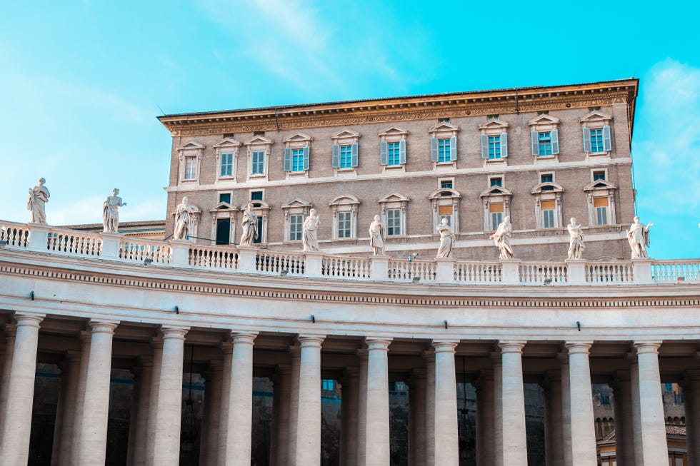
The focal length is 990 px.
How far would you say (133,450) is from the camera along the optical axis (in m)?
48.0

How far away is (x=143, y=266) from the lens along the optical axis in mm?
42844

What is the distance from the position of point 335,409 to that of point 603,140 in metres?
30.2

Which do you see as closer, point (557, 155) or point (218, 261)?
point (218, 261)

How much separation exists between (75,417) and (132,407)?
6.15 m

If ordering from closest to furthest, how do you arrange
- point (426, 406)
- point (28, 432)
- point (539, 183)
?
point (28, 432) → point (426, 406) → point (539, 183)

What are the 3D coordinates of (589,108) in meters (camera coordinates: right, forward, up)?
(19.31, 79.81, 10.07)

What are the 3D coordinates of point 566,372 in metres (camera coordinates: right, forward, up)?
(10.38, 47.44, -6.70)

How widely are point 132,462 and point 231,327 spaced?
964 cm

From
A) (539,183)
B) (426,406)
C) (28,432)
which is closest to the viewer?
(28,432)

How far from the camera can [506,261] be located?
4659 cm

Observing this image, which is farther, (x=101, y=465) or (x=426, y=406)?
(x=426, y=406)

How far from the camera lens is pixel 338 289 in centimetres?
4497

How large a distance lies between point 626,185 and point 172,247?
4456 centimetres

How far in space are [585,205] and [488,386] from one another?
29.6 meters

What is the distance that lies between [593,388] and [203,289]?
44049 mm

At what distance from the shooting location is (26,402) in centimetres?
3981

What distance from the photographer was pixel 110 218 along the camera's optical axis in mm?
44531

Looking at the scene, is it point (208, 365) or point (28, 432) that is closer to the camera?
point (28, 432)

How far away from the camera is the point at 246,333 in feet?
144

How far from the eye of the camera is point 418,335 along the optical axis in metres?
45.6

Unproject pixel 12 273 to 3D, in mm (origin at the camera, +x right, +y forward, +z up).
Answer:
(-13936, 40906, -1681)

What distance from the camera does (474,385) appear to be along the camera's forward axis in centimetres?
5384
